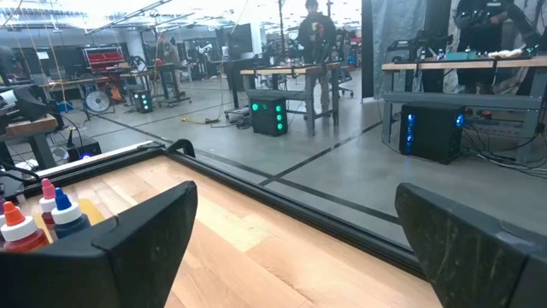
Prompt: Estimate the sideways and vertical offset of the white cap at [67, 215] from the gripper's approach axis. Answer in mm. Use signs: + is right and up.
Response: (-252, -124)

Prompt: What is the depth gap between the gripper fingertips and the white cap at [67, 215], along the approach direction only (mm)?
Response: 178

